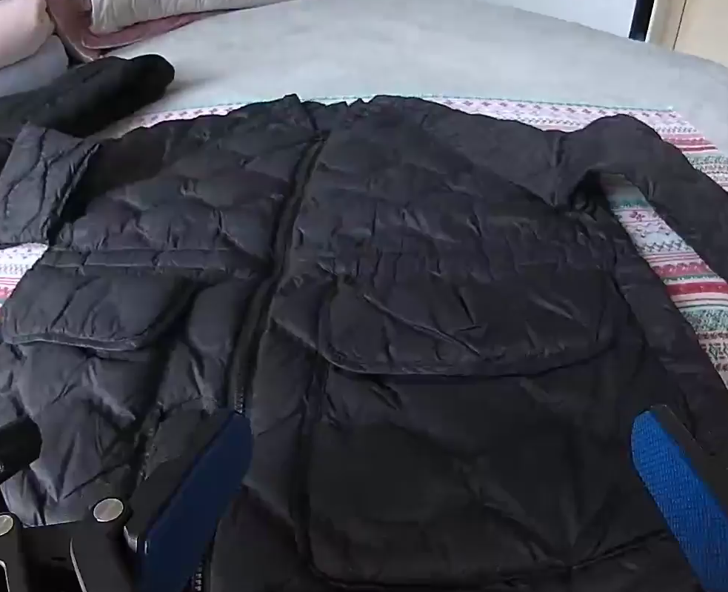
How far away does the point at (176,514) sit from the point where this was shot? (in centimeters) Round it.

8 cm

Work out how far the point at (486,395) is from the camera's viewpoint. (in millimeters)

244 mm

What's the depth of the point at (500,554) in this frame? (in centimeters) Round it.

18 cm

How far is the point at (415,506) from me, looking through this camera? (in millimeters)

200 mm

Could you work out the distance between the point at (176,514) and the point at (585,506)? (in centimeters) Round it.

19 cm

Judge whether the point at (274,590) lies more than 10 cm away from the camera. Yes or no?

Yes

